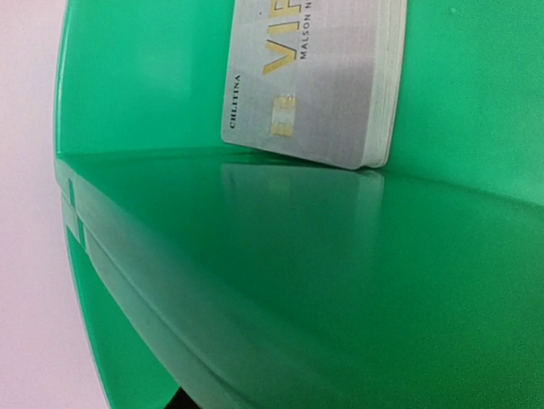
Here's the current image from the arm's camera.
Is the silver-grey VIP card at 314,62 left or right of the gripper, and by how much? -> right 1.4 centimetres
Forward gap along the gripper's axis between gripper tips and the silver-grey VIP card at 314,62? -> around 2.0 centimetres
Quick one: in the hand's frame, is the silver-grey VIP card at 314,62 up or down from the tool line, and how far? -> up 8.8 centimetres
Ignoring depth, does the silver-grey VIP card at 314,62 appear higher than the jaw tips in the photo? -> yes
